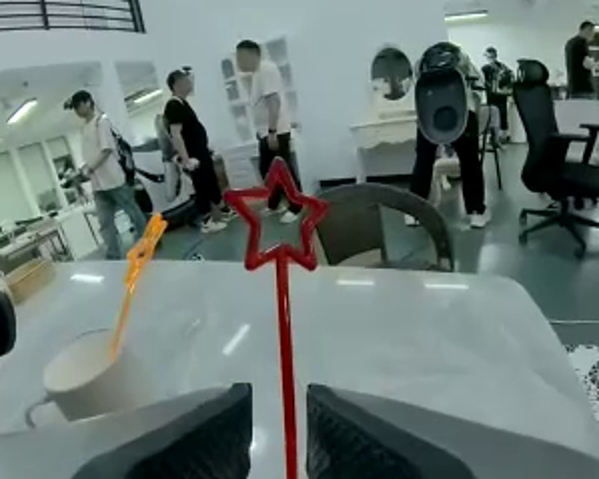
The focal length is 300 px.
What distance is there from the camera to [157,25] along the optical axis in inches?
137.61

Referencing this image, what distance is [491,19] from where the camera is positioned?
3.74 m

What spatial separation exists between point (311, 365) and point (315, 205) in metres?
0.22

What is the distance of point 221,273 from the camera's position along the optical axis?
0.52 metres

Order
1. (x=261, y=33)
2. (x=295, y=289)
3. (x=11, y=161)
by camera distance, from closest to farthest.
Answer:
1. (x=295, y=289)
2. (x=261, y=33)
3. (x=11, y=161)

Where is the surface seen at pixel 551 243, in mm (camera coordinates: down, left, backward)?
(25, -1653, -1686)

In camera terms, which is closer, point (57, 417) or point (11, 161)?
point (57, 417)

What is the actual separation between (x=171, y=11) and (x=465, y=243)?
175.75 inches

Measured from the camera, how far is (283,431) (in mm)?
231

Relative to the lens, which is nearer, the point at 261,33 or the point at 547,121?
the point at 547,121

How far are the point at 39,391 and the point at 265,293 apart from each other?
345 millimetres

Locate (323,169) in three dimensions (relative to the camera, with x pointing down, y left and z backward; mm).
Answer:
(-826, -289, -3519)

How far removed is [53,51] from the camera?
252.3cm

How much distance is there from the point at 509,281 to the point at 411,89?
3177 mm

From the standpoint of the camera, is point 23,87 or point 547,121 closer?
point 547,121

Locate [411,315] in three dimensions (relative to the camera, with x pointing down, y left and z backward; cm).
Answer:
(8.8, -13.1, -33.9)

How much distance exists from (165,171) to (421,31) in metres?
3.12

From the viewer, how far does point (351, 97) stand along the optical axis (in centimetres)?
312.5

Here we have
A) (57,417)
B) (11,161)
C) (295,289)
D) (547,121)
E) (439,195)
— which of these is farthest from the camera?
(11,161)

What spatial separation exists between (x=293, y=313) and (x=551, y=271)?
179.8 cm

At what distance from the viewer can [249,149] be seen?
135.08 inches

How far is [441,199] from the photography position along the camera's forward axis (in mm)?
2719

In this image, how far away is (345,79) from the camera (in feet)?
10.05
